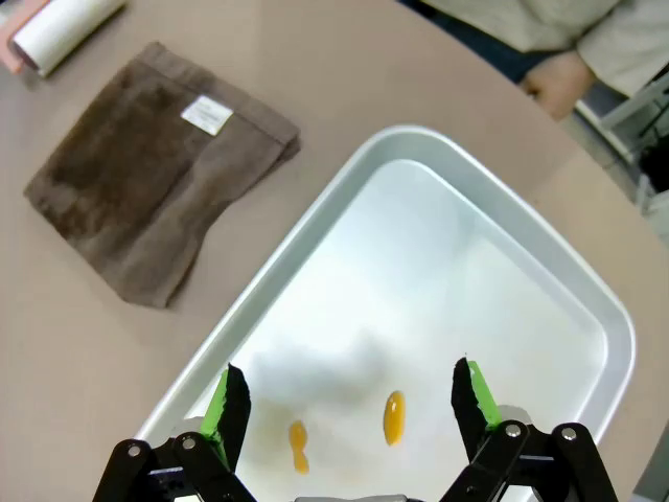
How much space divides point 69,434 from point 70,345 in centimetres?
6.8

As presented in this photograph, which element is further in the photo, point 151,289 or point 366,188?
point 366,188

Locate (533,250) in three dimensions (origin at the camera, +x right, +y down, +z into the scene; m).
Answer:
(0.158, -0.006, 0.276)

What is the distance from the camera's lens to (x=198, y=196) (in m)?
0.238

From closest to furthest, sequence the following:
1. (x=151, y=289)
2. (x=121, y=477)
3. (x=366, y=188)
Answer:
(x=121, y=477) → (x=151, y=289) → (x=366, y=188)

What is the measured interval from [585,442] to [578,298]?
0.811 feet

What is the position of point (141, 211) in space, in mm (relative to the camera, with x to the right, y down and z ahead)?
(-130, -31, 234)

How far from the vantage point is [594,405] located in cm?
25.6

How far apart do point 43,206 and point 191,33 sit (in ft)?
0.621

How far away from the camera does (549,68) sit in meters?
0.353

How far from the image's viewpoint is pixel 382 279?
258 millimetres

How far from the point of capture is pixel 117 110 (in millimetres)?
245

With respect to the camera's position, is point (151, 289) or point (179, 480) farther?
point (151, 289)

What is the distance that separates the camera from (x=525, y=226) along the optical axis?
269mm

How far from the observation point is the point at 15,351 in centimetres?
21.3

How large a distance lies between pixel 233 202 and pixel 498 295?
0.204 m

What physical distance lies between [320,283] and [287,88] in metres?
0.154

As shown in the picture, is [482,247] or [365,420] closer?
[365,420]

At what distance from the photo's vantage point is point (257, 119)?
0.252 m

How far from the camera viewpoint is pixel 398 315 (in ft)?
0.838

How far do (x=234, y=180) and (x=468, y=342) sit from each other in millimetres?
198

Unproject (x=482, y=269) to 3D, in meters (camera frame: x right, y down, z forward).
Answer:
(0.110, 0.008, 0.270)

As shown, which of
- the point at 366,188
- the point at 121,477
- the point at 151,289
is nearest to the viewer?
the point at 121,477
